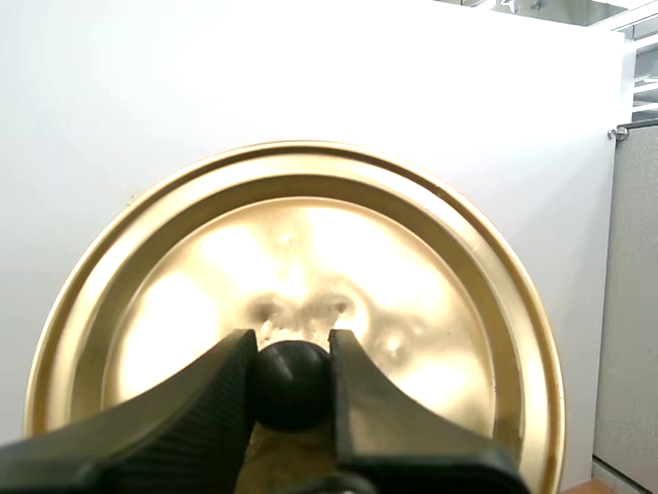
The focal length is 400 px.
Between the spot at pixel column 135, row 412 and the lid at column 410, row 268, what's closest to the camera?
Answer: spot at pixel column 135, row 412
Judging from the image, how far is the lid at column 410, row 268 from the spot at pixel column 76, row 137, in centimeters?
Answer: 38.4
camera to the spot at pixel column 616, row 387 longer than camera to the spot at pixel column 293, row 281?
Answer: Yep.
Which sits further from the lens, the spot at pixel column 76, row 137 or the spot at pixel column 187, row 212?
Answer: spot at pixel column 76, row 137
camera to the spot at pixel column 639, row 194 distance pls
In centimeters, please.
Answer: 62.7
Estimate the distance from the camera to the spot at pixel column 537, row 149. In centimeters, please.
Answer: 60.1
